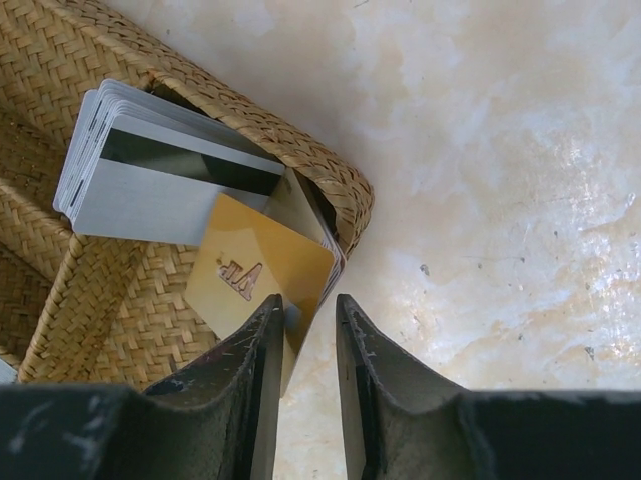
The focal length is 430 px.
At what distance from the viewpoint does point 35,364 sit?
0.717 ft

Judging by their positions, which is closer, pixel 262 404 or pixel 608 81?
pixel 262 404

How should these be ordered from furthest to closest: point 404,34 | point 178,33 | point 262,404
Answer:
point 178,33, point 404,34, point 262,404

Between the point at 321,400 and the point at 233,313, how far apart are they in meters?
0.104

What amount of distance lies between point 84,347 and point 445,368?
8.06 inches

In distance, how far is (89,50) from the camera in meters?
0.239

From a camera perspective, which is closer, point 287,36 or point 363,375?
point 363,375

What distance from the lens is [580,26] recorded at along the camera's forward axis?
0.580ft

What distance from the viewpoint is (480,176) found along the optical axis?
7.83 inches

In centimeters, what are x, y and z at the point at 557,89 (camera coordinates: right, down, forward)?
(10.1, -6.4, 18.3)

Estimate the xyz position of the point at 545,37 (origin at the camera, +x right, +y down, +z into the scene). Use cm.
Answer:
(9.5, -8.5, 18.1)

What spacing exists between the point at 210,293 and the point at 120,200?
53 mm

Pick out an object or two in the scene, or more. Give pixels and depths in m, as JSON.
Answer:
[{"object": "gold card", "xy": [253, 271], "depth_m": 0.165}]

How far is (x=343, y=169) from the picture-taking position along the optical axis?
18.8cm

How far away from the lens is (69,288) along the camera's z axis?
208mm

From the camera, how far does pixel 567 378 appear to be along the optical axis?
205 mm

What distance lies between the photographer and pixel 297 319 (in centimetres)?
15.1

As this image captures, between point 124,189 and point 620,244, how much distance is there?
21.3 cm
